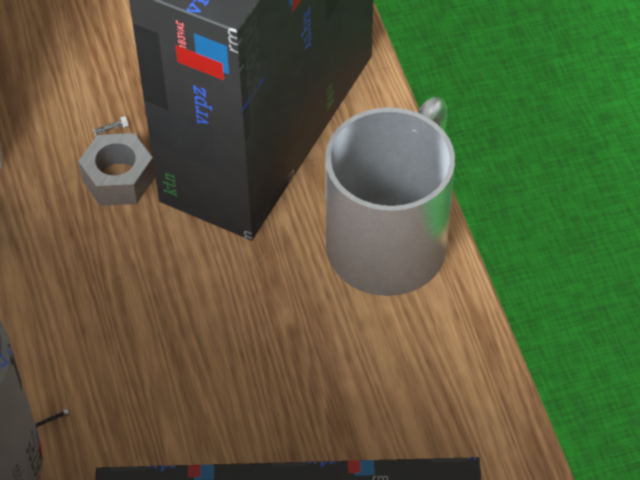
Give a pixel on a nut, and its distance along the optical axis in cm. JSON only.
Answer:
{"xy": [112, 155], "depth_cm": 102.7}

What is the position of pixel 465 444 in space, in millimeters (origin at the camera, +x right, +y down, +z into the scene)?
(80, 112, 923)

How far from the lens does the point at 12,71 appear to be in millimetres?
1078

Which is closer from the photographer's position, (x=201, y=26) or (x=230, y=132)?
(x=201, y=26)

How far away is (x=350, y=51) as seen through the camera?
1.036 metres

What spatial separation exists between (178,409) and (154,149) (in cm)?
15.2

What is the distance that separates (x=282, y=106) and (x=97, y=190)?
129 millimetres

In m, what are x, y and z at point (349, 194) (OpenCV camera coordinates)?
(0.016, -0.025, 0.915)

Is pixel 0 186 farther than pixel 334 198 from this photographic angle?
Yes

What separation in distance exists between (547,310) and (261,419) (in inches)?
42.26

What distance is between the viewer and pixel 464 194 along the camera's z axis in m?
2.061

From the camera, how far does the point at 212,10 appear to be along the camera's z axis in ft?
2.809

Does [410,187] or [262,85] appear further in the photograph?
[410,187]

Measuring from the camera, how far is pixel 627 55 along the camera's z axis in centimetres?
218.5

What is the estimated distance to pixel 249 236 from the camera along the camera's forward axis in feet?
3.273

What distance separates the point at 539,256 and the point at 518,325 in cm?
10.1

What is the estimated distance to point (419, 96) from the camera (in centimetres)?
214.9

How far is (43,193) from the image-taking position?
102.3 cm
